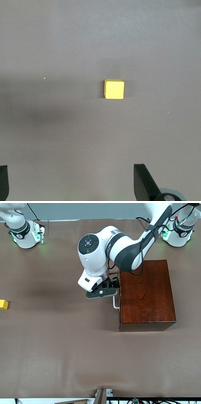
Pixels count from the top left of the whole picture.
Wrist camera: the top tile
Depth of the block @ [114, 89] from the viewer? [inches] 23.4 inches
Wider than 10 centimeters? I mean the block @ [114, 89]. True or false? false
